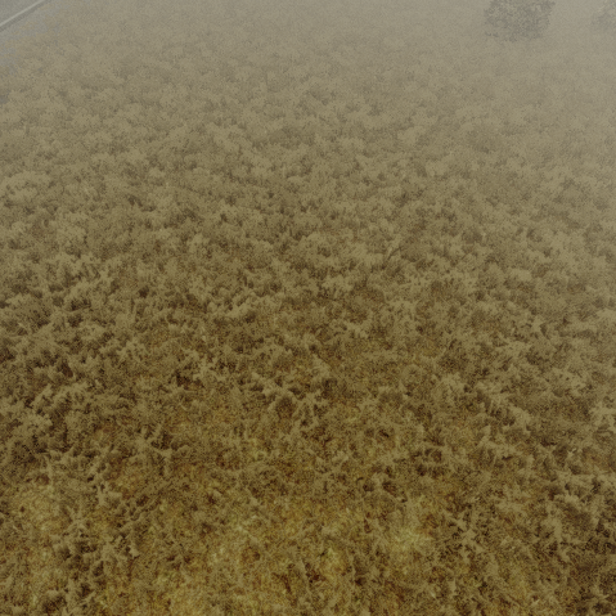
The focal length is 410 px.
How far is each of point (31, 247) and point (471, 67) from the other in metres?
17.6

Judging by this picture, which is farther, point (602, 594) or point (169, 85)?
point (169, 85)

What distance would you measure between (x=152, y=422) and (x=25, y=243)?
5505 mm

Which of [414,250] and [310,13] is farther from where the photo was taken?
[310,13]

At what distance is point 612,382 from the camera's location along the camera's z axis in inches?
316

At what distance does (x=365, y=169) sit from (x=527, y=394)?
23.3 feet

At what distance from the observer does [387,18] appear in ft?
67.8

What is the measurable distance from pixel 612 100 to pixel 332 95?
10.2 meters

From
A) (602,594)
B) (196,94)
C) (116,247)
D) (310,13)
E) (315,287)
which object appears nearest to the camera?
(602,594)

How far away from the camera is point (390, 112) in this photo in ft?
44.1

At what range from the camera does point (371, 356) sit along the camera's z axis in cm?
719

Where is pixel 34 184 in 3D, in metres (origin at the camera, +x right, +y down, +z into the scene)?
(-7.17, -3.24, 10.21)

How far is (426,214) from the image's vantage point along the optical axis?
10.6 metres

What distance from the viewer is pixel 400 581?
5.37m

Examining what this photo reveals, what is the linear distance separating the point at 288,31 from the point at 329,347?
56.7 ft

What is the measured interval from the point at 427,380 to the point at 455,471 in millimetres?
1460

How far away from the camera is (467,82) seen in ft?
52.6

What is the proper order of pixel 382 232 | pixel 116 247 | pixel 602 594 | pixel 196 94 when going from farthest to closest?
pixel 196 94 → pixel 382 232 → pixel 116 247 → pixel 602 594

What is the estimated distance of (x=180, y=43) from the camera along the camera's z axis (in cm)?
1701

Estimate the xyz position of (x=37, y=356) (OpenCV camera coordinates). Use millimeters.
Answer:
(-4611, 822, 6810)

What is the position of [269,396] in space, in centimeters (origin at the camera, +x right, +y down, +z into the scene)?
(-67, 149, 704)

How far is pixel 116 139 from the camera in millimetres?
12084

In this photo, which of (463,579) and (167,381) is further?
(167,381)
